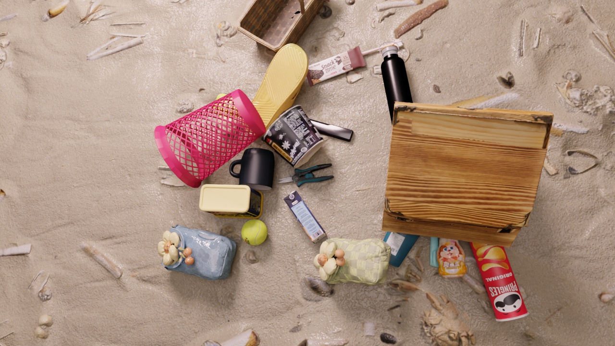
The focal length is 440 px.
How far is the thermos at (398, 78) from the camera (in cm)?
112.0
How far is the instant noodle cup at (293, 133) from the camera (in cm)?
110.8
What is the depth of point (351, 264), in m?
0.954
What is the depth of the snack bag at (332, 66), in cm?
117.4
